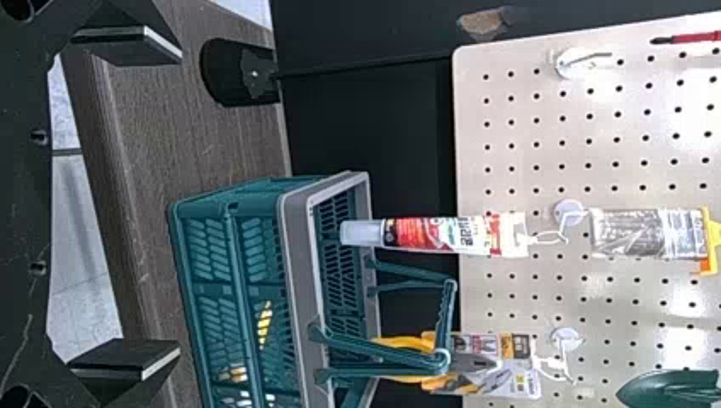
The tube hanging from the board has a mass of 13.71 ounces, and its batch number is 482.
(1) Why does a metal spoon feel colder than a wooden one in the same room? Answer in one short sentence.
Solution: Metal conducts heat away from your hand faster than wood does.
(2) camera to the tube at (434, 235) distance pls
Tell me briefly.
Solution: Looks like 41.1 cm.
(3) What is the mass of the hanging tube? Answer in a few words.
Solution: 13.71 ounces
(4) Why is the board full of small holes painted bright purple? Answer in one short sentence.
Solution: The board with small holes isn't purple; it's a pale off-white color.
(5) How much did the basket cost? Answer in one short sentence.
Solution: The photo doesn't show a price, so I can't tell what the basket cost.
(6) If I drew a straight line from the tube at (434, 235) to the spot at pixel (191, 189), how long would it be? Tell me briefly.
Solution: Somewhere around 27.2 cm.
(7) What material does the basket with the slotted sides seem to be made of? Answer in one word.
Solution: Plastic
